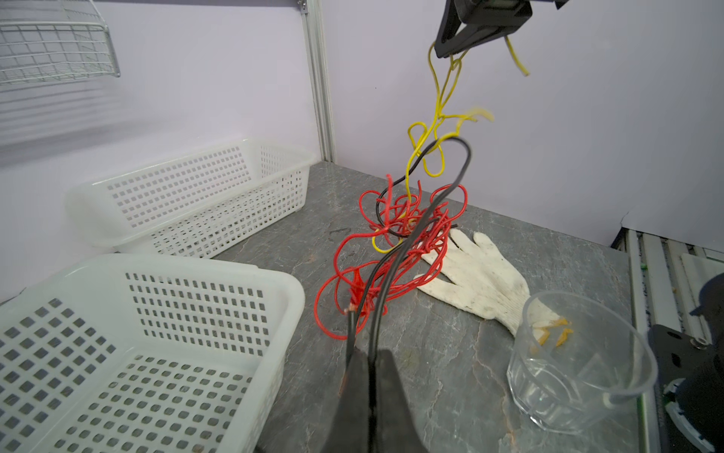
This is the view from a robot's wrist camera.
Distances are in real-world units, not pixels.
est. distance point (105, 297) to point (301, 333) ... 21.1 centimeters.
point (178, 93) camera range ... 50.2 centimeters.
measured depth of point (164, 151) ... 51.3 centimeters.
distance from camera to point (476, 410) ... 23.8 centimeters.
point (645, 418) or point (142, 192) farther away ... Point (142, 192).
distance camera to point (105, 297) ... 27.2 centimeters.
